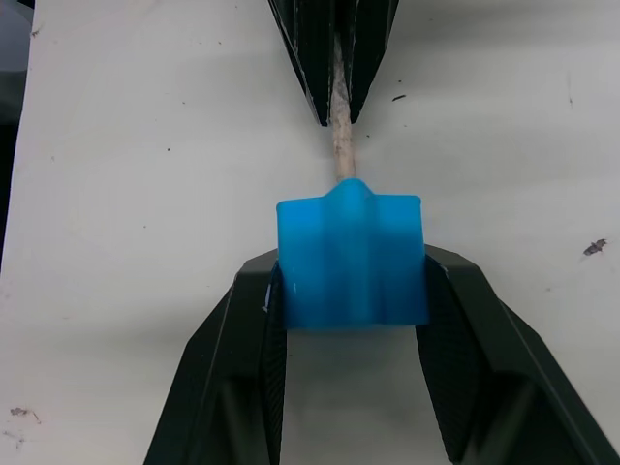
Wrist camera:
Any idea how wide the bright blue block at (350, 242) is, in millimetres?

31

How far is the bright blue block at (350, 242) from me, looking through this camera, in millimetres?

76

